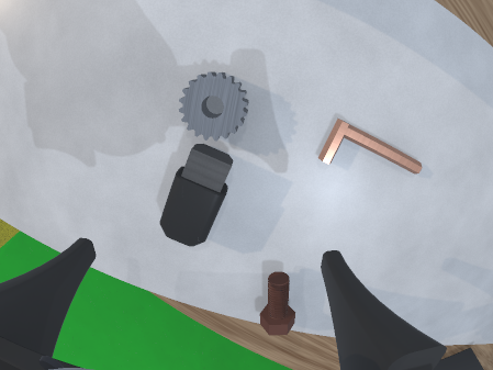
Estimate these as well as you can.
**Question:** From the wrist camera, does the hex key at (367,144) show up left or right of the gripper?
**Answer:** Right, as far as I can tell.

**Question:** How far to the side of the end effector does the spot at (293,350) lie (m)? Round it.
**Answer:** Roughly 0.05 m right.

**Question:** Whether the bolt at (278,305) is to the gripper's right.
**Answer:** Yes.

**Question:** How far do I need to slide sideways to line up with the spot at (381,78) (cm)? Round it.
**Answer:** Just about 8 cm right.

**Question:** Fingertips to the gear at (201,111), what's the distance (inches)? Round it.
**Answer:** It's 2 in.

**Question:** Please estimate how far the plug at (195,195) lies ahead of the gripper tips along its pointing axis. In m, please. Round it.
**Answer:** 0.03 m forward.

